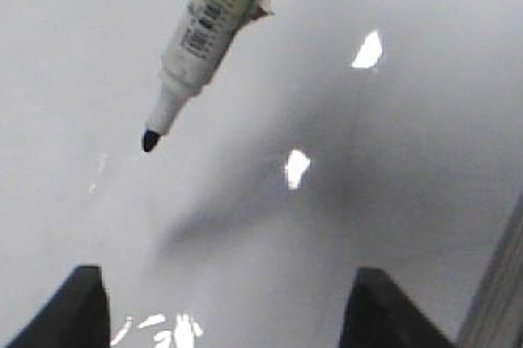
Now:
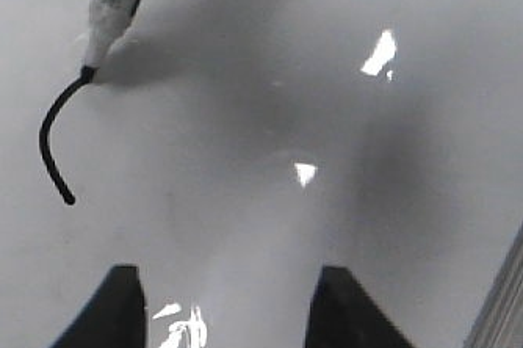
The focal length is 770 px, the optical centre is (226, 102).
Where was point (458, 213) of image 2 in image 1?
[444, 217]
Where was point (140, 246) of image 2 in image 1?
[123, 256]
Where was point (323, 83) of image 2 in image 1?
[307, 88]
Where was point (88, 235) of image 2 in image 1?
[70, 246]
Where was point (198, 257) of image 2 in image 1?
[183, 266]
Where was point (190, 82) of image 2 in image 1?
hidden
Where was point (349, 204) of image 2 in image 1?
[336, 209]
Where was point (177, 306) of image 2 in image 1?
[162, 315]
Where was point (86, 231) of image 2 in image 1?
[69, 241]
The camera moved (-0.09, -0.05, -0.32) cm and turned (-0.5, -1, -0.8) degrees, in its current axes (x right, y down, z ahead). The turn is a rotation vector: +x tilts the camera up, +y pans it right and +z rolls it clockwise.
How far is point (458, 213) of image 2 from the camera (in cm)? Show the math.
Same point in image 1: (444, 217)
Lens distortion: small
Corrected for the turn = (444, 217) rotated by (0.5, 1, 0.8) degrees = (457, 214)
Shift in x = 457 - 458 = -1 px, too small to triangulate
Estimated depth ≈ 28.2 cm
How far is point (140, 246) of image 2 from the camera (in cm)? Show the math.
Same point in image 1: (123, 256)
Lens distortion: small
Corrected for the turn = (123, 256) rotated by (0.5, 1, 0.8) degrees = (135, 247)
Shift in x = 135 - 140 = -5 px, too small to triangulate
Estimated depth ≈ 23.4 cm
